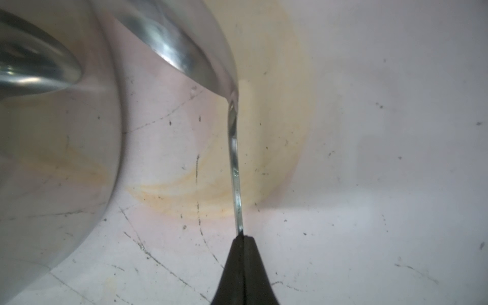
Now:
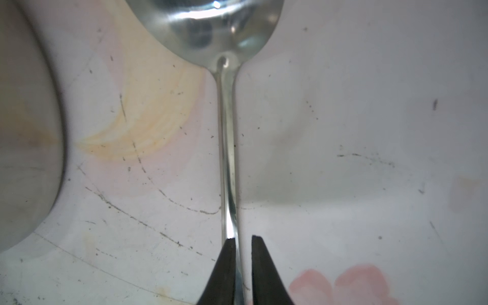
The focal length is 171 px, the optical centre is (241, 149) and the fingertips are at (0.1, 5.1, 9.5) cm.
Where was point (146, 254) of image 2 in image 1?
out of view
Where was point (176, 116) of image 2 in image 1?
[253, 193]
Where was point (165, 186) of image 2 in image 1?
[221, 253]
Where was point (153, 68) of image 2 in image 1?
[243, 143]
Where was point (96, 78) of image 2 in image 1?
[174, 131]
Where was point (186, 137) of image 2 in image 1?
[259, 214]
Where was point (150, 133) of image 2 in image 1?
[220, 200]
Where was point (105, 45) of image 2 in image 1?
[196, 104]
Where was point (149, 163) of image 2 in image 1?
[209, 227]
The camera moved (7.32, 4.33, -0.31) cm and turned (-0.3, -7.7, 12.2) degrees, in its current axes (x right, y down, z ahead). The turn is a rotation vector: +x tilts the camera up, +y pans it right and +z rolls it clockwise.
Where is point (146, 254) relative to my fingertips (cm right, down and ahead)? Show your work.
Match in image 1: out of view, so can't triangulate
Depth ≈ 14.3 cm
Right of the camera ≈ -8.0 cm
Down from the camera ≈ 8.3 cm
From the fingertips = (right, down, depth) − fingertips = (-8.0, 8.3, 14.3) − (0.1, 5.1, 9.5) = (-8.1, 3.2, 4.8) cm
Would the fingertips close on that exact spot? no
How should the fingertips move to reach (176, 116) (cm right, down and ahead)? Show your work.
Match in image 1: (253, 193)
Lens distortion: small
Without the rotation = (253, 193) rotated by (0.3, 7.7, -12.2) degrees = (285, 187)
Shift in x = 285 − 176 = 109 px
Pixels from centre = 285 − 241 = 44 px
Depth = (focal length × move right − pixels from centre × move ahead) ÷ shift = (171 × 7.32 − 44 × (-0.31)) ÷ 109 = (1251.72 − (-13.64)) ÷ 109 = 1265.36 ÷ 109 = 11.6 cm
Right of the camera ≈ -4.4 cm
Down from the camera ≈ -2.0 cm
From the fingertips = (right, down, depth) − fingertips = (-4.4, -2.0, 11.6) − (0.1, 5.1, 9.5) = (-4.5, -7.1, 2.1) cm
Would the fingertips close on that exact spot? no
